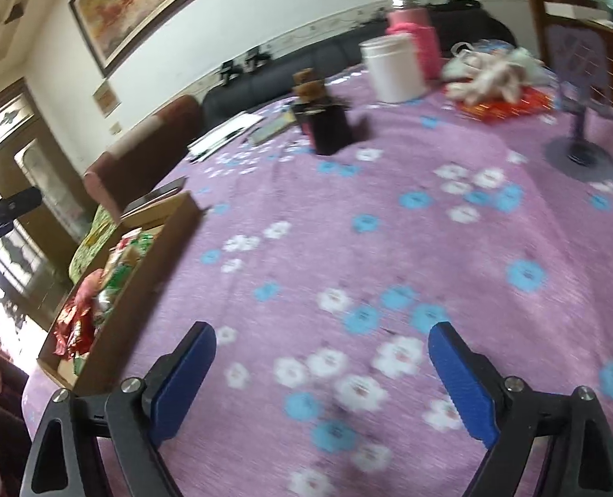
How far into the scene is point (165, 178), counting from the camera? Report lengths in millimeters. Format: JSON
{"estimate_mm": 653}
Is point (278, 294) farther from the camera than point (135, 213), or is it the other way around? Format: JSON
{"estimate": "point (135, 213)"}
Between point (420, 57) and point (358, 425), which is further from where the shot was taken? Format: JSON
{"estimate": "point (420, 57)"}
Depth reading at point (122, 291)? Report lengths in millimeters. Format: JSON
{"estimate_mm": 252}
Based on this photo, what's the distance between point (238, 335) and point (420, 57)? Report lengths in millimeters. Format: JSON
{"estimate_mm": 500}
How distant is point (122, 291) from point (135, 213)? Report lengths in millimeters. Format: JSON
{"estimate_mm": 232}
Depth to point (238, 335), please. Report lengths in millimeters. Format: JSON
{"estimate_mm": 201}
